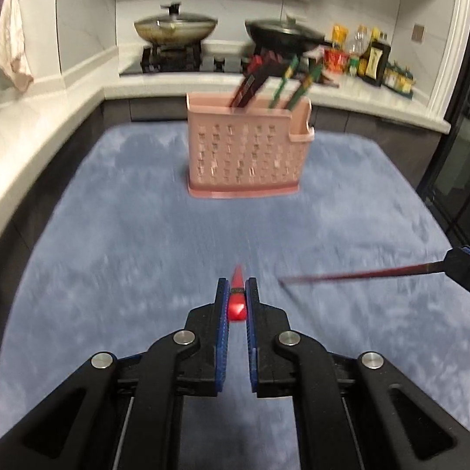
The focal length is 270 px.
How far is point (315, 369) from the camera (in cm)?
6.4
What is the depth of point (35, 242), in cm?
40.5
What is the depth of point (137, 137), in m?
0.541
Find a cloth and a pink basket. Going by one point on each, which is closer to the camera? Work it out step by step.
Cloth: pixel (128, 252), depth ≈ 32.9 cm
Pink basket: pixel (252, 151), depth ≈ 37.4 cm
Depths: 32.9 < 37.4
Closer to the camera: cloth
